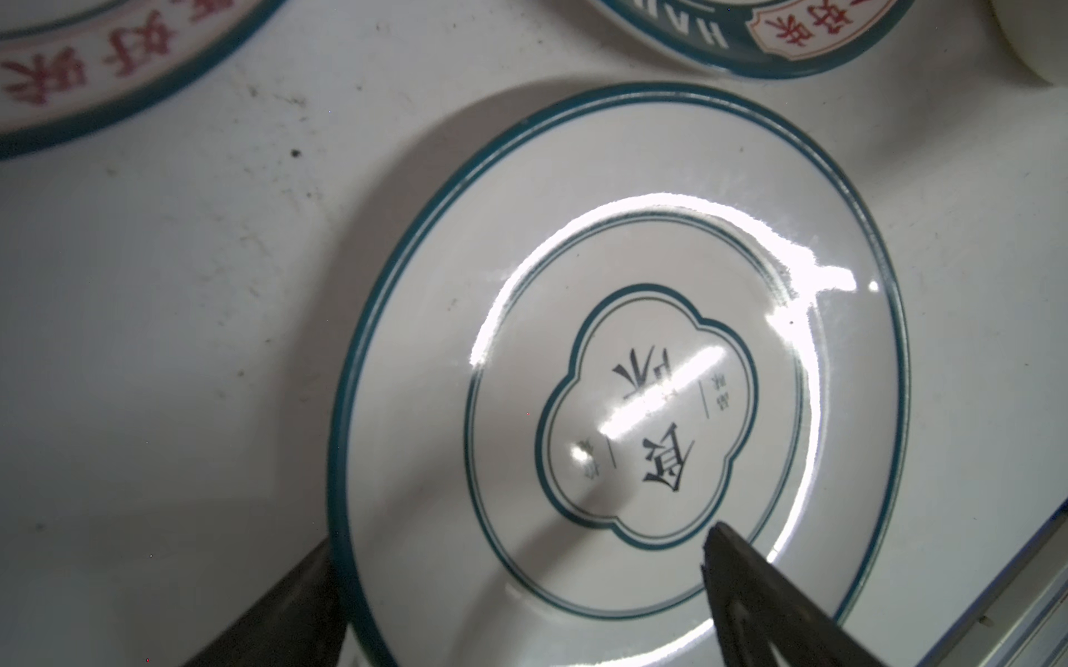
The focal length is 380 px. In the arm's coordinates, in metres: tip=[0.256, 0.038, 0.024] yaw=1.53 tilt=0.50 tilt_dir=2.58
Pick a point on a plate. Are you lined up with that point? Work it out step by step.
Plate: at (628, 362)
Spot straight below the gripper: (516, 515)
Gap right in the image ≈ 0.034 m
Gap up in the image ≈ 0.039 m
Image right, in the arm's axes = (cos(yaw), sin(yaw)) = (cos(1.53), sin(1.53)) = (0.041, 0.999)
Image up, in the arm's axes = (-sin(yaw), cos(yaw)) = (-0.999, 0.041)
Move = gap right * image right + gap up * image up = 0.034 * (0.041, 0.999) + 0.039 * (-0.999, 0.041) = (-0.038, 0.036) m
New position = tip + move = (0.256, 0.038) + (-0.038, 0.036) = (0.218, 0.074) m
Distance to move = sqrt((-0.038)^2 + 0.036^2) = 0.052 m
Lined up (within 0.02 m)? 0.052 >= 0.02, so no
